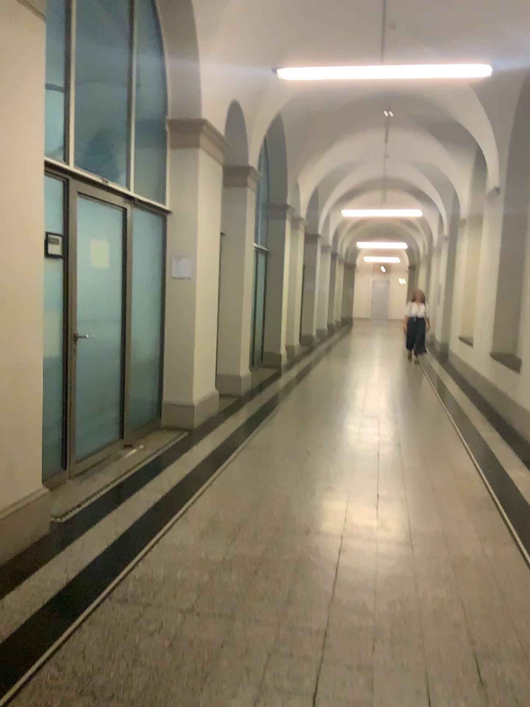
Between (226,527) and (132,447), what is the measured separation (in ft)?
5.76

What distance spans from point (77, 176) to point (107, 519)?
237cm

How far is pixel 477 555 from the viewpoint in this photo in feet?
10.5

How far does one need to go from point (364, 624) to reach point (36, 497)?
184cm

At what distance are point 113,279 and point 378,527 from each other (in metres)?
2.94

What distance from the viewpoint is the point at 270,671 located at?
219 cm

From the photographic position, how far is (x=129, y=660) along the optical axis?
7.25 ft

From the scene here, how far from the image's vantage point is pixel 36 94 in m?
2.95

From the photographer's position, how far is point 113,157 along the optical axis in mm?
4984

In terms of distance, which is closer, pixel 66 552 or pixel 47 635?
pixel 47 635

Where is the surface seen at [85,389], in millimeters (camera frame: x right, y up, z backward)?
(-1385, -339, -4559)

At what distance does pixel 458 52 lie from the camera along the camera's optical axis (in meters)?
4.05

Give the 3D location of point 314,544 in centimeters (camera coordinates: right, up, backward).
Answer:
(28, -110, -327)

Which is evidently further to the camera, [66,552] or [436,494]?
[436,494]

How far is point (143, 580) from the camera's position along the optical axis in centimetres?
280

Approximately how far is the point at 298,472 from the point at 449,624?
6.63 feet

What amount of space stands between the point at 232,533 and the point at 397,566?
94cm

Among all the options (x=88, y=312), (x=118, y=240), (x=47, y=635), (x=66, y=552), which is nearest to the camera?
(x=47, y=635)

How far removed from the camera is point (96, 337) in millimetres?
4715

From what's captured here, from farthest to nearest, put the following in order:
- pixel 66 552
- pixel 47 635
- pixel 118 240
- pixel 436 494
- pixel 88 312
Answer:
pixel 118 240 > pixel 88 312 > pixel 436 494 > pixel 66 552 > pixel 47 635

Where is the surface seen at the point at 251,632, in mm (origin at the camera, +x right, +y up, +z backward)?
(-52, -1184, -2424)

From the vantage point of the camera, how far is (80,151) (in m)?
4.45
